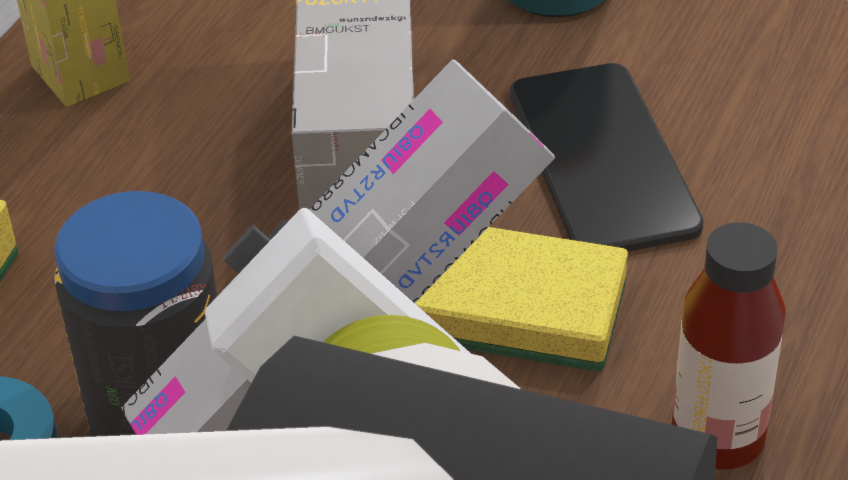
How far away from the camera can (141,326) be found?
0.801 m

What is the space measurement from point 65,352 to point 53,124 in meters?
0.180

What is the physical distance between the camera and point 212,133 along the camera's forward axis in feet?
3.430

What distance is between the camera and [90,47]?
1049 mm

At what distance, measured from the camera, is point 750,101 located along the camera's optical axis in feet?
3.454

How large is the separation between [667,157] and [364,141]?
190 millimetres

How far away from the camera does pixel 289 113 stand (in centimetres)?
105.6

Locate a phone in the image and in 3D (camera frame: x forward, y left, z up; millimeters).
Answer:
(606, 159), at (1008, -99, 44)

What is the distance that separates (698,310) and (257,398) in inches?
14.73

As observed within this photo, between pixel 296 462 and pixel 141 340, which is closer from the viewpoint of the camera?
pixel 296 462

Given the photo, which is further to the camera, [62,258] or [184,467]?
[62,258]

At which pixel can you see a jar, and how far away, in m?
(128, 295), 0.791 m

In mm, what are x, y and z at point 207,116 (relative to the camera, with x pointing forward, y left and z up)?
(1056, 123, 70)

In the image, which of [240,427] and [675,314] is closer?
[240,427]

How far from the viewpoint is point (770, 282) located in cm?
80.0

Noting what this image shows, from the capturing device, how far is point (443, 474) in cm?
45.0

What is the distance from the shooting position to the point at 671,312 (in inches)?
36.84

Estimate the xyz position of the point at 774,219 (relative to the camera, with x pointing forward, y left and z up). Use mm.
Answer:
(983, -186, 11)

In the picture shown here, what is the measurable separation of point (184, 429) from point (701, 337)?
0.236 m
